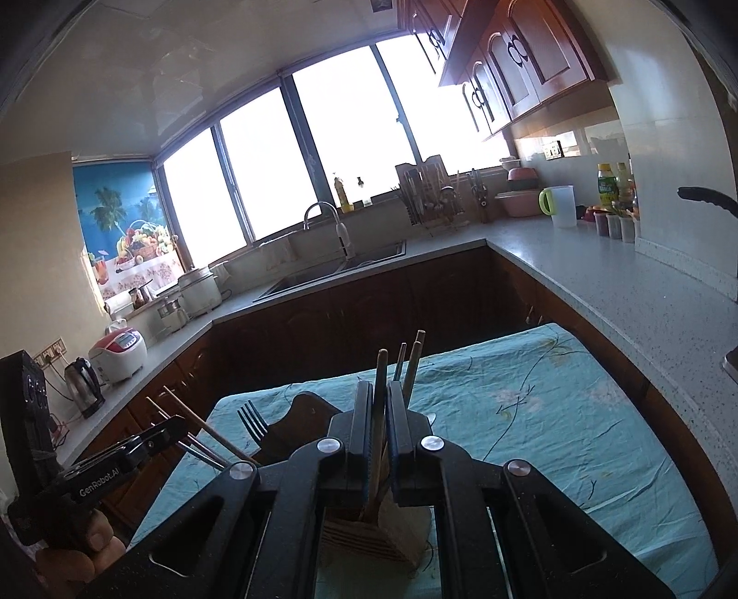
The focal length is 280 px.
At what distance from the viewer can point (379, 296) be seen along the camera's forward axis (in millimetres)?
1221

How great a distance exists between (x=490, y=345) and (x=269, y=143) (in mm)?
1974

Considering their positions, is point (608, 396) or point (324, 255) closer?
point (608, 396)

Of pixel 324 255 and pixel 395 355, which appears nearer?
pixel 395 355

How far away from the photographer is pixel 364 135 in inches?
62.29

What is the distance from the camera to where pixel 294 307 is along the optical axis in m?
1.28

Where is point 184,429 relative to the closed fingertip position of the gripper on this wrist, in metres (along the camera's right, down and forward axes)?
(-0.147, 0.051, 0.040)

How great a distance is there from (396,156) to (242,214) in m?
1.17

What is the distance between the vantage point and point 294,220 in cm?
185.9

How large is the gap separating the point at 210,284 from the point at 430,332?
4.706 ft

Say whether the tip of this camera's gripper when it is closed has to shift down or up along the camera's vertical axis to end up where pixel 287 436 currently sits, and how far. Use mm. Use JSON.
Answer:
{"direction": "down", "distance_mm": 72}

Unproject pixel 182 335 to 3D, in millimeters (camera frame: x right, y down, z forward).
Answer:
(-1073, 106, 1320)

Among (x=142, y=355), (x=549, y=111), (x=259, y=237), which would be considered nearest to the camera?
(x=549, y=111)

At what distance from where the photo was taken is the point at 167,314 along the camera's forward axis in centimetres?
146.2

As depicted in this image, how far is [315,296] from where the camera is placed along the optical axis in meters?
1.25

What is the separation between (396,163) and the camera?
5.334ft

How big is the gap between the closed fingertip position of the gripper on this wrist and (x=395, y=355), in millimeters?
1210

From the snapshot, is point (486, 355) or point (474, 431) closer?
point (474, 431)

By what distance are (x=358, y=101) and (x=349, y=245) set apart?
103.8 centimetres

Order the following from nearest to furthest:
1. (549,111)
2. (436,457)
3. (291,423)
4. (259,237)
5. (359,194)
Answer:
(436,457) < (291,423) < (549,111) < (359,194) < (259,237)

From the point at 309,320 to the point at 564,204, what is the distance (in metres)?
1.21

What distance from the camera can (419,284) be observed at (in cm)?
117.6

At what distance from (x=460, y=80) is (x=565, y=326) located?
1535 mm

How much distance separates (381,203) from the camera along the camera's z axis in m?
1.57

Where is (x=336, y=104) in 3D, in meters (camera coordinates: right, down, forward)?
(-0.255, -1.419, 1.507)

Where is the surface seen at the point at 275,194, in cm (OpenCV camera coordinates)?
(-70.3, -86.2, 179.7)

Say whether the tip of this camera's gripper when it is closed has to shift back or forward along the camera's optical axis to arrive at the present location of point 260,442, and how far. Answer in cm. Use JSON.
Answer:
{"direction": "forward", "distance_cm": 10.8}
